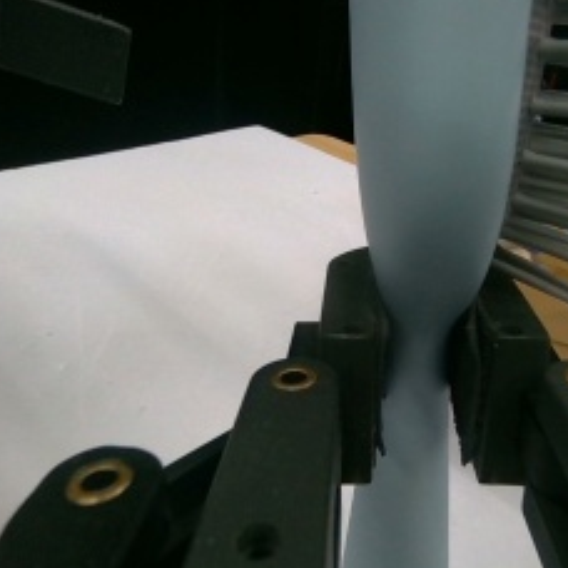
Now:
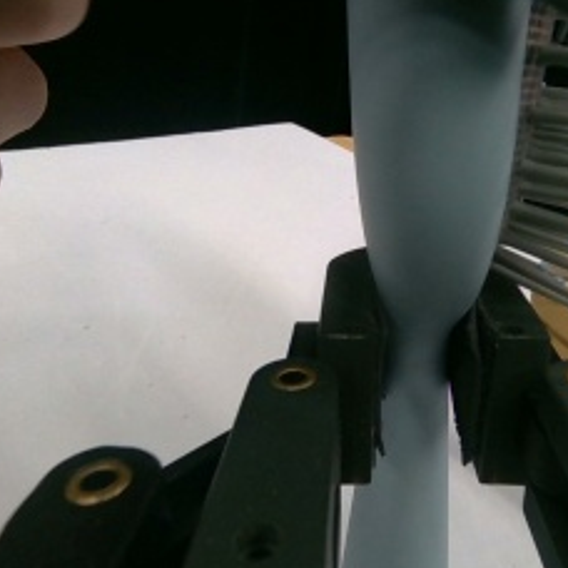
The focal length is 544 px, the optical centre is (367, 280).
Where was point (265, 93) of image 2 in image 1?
[243, 98]
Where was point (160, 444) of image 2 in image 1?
[117, 436]
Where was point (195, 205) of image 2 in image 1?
[159, 212]
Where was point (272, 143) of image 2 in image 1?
[238, 147]
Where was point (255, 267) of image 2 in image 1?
[215, 267]
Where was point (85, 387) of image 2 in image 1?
[46, 389]
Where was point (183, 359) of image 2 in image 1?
[141, 357]
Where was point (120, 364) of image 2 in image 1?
[81, 366]
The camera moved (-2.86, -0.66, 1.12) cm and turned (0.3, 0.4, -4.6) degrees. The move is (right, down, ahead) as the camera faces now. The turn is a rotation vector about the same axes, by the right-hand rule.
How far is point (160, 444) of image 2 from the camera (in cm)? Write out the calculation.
Match in image 1: (117, 436)
Lens distortion: small
With the camera's turn undone = (117, 436) rotated by (-0.3, -0.4, 4.6) degrees = (100, 419)
Parallax in x = 100 - 160 = -60 px
Pixels from centre = 100 - 367 = -267 px
Depth = (focal length * move right - pixels from centre * move ahead) / parallax = (544 * (-2.86) - (-267) * 1.12) / (-60) = (-1555.84 - (-299.04)) / (-60) = -1256.8 / (-60) = 20.9 cm
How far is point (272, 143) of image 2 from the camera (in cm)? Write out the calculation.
Match in image 1: (238, 147)
Lens distortion: small
With the camera's turn undone = (238, 147) rotated by (-0.3, -0.4, 4.6) degrees = (245, 140)
Parallax in x = 245 - 272 = -27 px
Pixels from centre = 245 - 367 = -122 px
Depth = (focal length * move right - pixels from centre * move ahead) / parallax = (544 * (-2.86) - (-122) * 1.12) / (-27) = (-1555.84 - (-136.64)) / (-27) = -1419.2 / (-27) = 52.6 cm
